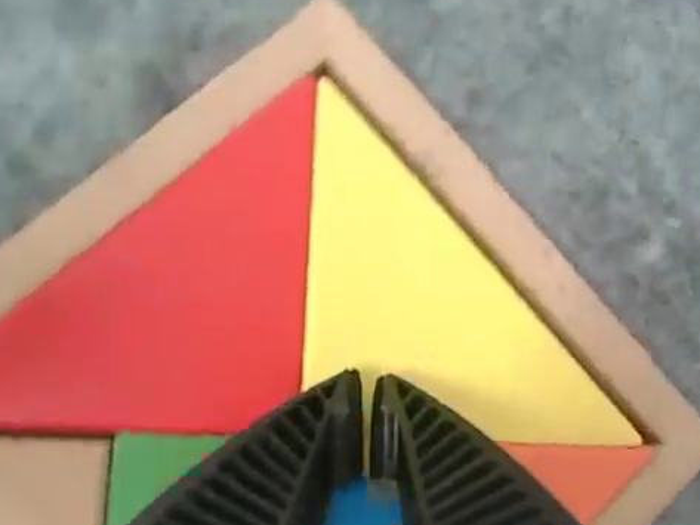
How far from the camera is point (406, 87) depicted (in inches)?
5.17

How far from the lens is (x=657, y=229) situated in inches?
5.65

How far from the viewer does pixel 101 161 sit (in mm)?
131

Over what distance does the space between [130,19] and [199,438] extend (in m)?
0.080

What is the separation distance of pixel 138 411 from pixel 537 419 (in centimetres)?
7.5

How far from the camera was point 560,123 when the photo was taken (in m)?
0.142

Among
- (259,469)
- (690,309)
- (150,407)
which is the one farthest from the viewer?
(690,309)

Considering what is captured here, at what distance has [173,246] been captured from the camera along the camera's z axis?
0.124 m

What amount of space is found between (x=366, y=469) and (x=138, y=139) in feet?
0.248

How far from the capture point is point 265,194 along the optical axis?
12.6 centimetres

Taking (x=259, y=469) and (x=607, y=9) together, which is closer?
(x=259, y=469)

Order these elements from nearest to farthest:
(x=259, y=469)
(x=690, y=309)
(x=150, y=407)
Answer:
(x=259, y=469) < (x=150, y=407) < (x=690, y=309)

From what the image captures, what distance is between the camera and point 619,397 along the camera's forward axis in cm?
13.4

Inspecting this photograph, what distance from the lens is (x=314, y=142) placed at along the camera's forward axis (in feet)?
0.421

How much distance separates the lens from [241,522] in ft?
0.296

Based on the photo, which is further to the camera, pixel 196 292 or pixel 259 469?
pixel 196 292

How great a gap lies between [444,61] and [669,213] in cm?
5.9

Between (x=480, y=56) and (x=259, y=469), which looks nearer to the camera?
(x=259, y=469)

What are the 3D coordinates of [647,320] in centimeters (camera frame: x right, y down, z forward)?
(6.4, 1.2, 14.2)

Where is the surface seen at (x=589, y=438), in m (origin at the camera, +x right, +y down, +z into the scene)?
(0.048, 0.035, 0.132)

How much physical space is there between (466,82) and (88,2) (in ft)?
0.248

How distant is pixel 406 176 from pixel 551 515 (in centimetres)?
6.8

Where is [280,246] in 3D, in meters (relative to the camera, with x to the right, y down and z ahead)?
(-0.013, -0.003, 0.126)
